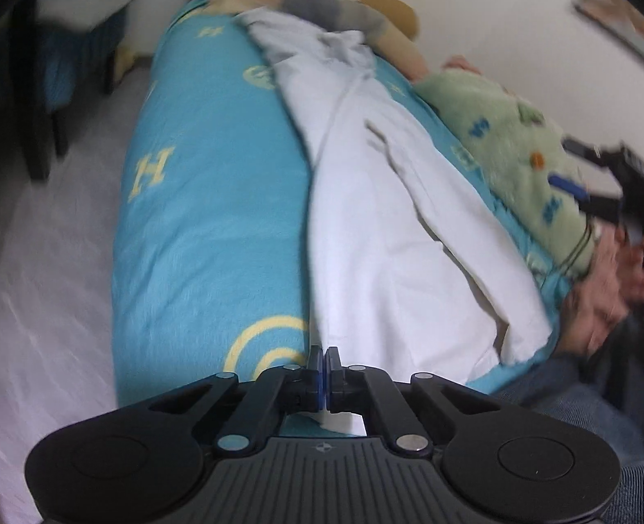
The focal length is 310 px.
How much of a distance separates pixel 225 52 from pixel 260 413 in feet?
1.595

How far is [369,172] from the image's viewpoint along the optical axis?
0.961 ft

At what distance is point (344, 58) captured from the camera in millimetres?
421

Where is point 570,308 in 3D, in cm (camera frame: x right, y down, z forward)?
(42.1, 7.0, 38.2)

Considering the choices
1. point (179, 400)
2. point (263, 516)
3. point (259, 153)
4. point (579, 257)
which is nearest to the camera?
point (263, 516)

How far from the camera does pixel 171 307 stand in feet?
0.558

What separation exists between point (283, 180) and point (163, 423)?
226 millimetres

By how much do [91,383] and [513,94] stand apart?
111.0cm

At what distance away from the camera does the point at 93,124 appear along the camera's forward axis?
2.154 ft

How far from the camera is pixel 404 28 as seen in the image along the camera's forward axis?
883mm

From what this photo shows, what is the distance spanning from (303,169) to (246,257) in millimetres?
115

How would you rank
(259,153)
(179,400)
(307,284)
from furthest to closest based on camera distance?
(259,153), (307,284), (179,400)

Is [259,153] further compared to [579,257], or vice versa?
[579,257]

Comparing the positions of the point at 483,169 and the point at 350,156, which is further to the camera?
the point at 483,169

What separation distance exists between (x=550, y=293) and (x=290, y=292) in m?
0.528

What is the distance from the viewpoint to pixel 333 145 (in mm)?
287

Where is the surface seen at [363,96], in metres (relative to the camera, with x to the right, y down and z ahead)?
(0.057, -0.236, 0.384)

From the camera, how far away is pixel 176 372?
151 millimetres

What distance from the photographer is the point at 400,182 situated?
1.032 feet

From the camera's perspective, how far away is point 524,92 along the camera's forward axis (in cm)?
89.6

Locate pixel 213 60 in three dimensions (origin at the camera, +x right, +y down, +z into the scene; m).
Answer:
(-0.153, -0.290, 0.345)

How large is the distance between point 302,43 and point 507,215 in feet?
1.650

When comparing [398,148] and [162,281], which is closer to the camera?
[162,281]
